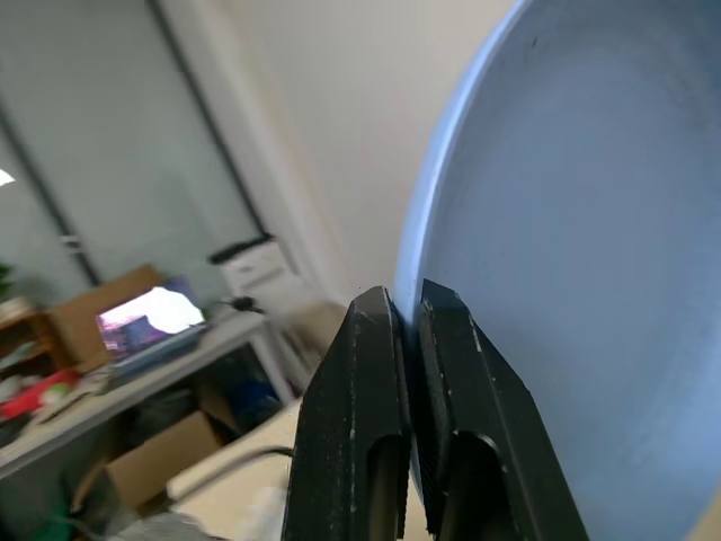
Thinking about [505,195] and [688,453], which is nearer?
[505,195]

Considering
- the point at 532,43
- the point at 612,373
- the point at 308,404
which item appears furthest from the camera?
the point at 612,373

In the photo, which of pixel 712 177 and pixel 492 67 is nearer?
pixel 492 67

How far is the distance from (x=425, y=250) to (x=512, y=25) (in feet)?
0.15

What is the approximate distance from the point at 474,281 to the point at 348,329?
0.05 metres

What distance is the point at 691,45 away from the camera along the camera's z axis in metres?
0.14

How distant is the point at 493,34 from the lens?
3.23 inches

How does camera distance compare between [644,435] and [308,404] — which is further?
[644,435]

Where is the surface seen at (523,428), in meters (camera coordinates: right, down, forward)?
(0.024, 0.023, 0.063)

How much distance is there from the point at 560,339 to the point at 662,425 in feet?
0.23

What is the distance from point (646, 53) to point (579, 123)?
0.04 m

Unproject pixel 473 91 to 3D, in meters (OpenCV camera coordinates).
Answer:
(0.021, -0.032, 0.079)

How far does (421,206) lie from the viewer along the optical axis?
0.08 m

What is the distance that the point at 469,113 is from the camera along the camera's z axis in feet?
0.26

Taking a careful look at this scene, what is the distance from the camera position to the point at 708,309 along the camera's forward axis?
16.9 centimetres

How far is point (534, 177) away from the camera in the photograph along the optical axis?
11.9cm

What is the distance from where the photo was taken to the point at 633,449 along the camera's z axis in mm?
154

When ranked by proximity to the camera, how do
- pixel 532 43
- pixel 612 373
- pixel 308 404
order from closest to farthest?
pixel 308 404 < pixel 532 43 < pixel 612 373

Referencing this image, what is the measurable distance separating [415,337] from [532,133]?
0.07 metres

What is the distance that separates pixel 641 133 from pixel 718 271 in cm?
6.9

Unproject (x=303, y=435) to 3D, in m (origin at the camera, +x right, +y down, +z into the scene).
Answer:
(-0.007, 0.023, 0.061)

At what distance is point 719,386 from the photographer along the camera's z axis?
16.4 cm

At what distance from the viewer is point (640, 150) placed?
0.14 m
